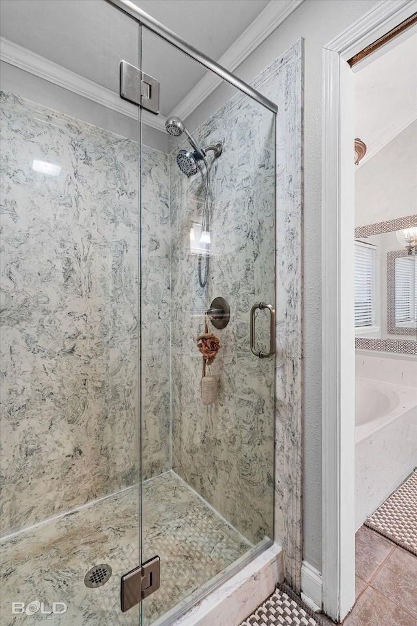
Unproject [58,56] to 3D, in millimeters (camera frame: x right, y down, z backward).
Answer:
(-540, -927, -1062)

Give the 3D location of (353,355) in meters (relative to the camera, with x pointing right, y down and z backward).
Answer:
(0.55, 0.16, -1.12)

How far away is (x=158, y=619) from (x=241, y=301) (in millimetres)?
1155

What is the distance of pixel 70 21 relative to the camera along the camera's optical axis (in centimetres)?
100

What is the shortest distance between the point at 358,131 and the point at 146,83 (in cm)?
210

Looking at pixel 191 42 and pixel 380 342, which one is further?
pixel 380 342

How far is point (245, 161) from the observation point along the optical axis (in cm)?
129

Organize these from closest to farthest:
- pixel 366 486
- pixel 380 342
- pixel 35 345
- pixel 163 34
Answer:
pixel 163 34, pixel 35 345, pixel 366 486, pixel 380 342

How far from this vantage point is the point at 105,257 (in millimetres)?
1227

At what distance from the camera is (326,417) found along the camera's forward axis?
1084 mm

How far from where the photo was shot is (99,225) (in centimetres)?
121

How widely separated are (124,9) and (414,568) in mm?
2434

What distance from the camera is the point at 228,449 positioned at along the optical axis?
4.36 feet

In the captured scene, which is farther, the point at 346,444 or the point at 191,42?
the point at 191,42

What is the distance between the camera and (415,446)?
6.52 ft

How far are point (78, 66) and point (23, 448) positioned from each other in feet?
4.92

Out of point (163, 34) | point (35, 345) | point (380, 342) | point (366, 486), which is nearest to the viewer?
point (163, 34)

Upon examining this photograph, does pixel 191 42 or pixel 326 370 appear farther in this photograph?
pixel 191 42

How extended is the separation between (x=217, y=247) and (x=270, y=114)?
0.61 m

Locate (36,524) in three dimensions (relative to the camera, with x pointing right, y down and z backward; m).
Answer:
(-0.73, 0.90, -1.25)

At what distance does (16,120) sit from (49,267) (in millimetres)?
520

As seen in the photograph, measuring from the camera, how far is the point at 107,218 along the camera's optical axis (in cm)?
120

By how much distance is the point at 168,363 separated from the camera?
1.26 metres
